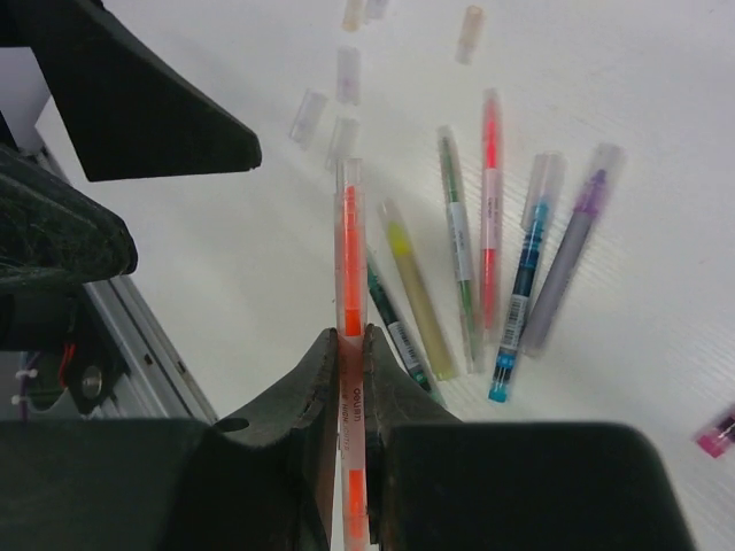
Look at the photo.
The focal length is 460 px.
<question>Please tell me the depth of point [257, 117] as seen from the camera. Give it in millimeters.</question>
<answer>374 mm</answer>
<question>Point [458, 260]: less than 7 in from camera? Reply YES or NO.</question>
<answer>NO</answer>
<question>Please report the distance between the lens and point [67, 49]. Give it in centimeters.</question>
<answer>16.1 cm</answer>
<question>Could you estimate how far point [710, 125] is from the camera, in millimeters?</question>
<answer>220 mm</answer>
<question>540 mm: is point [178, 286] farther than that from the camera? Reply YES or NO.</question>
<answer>NO</answer>
